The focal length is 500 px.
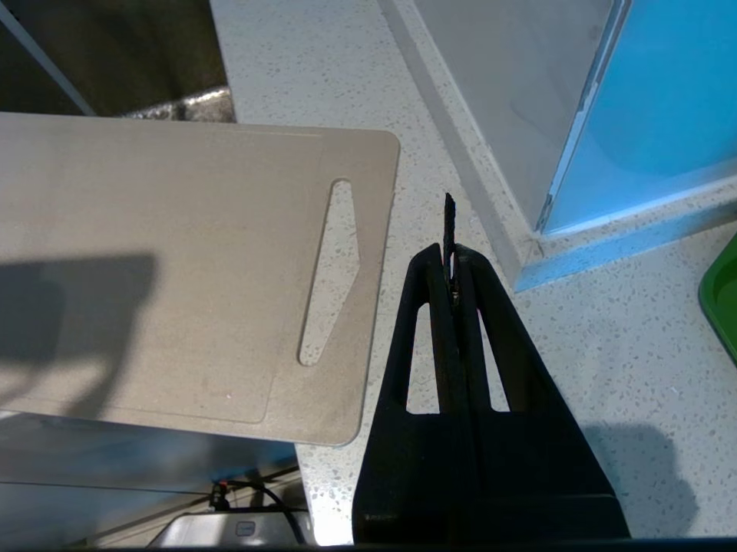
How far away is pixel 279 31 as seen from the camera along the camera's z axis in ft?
1.63

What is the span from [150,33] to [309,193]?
0.47m

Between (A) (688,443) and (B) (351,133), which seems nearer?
(A) (688,443)

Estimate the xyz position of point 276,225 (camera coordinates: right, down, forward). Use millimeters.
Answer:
(-70, -39, 389)

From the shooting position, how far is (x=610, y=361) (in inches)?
12.62

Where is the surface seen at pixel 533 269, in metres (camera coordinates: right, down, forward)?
(0.110, -0.004, 0.327)

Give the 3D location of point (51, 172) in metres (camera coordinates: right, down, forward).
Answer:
(-0.262, -0.086, 0.427)

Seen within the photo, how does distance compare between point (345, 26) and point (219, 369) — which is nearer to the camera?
point (219, 369)

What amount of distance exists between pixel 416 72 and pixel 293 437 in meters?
0.32

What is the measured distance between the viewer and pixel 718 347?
1.038ft

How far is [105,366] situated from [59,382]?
0.03 metres

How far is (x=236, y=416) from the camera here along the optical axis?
329 millimetres

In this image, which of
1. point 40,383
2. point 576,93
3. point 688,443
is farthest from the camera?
point 40,383

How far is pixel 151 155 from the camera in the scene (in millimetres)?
427

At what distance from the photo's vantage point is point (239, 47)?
0.49 m

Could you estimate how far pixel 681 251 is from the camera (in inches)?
13.79

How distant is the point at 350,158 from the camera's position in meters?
0.41

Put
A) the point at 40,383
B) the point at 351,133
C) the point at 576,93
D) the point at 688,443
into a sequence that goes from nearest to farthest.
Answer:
1. the point at 576,93
2. the point at 688,443
3. the point at 40,383
4. the point at 351,133

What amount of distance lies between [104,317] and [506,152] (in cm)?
30.4

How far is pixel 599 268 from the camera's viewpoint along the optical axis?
35.2 centimetres

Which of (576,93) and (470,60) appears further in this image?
(470,60)

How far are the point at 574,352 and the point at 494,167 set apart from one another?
0.453 ft

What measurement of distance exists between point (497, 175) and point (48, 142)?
37.6cm
